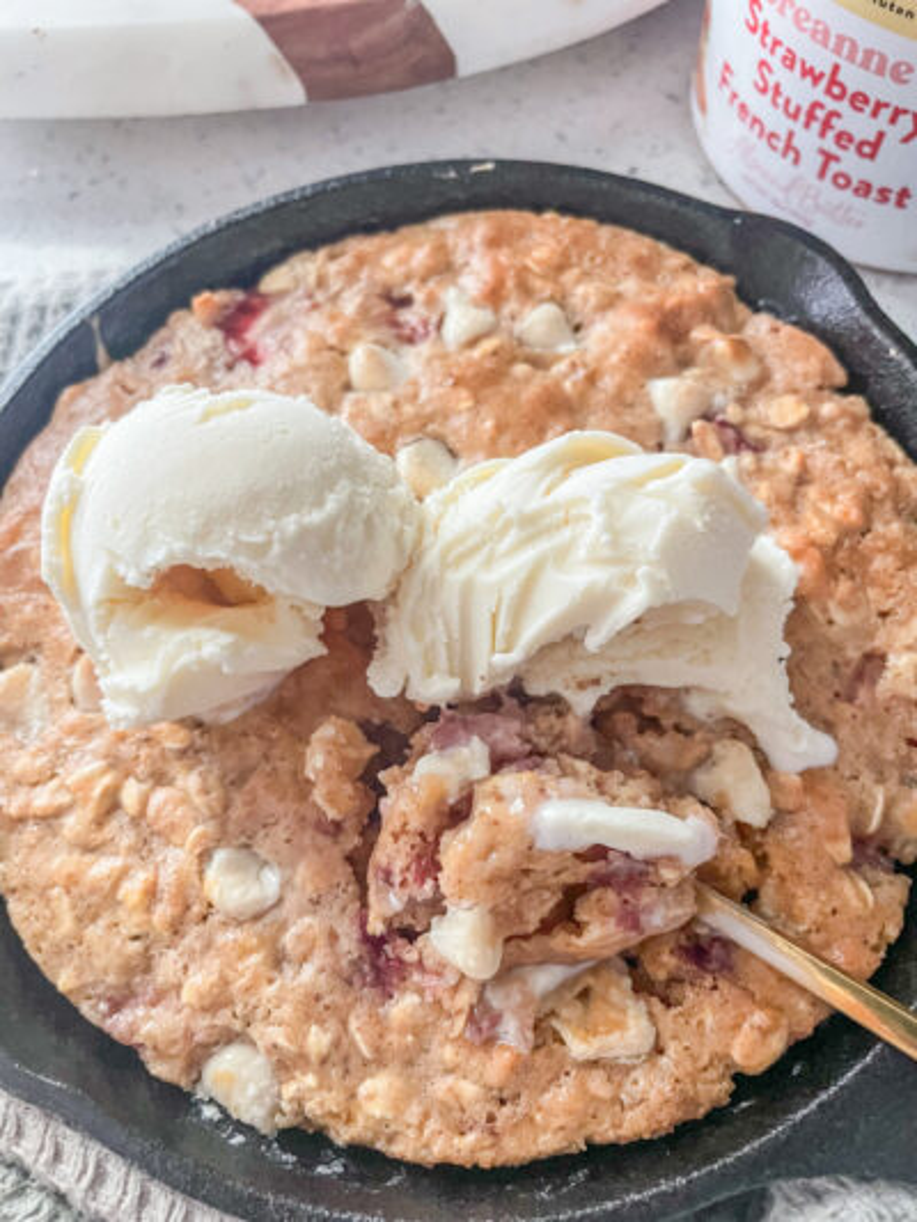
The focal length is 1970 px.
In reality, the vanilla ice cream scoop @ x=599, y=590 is 6.3 cm wide.
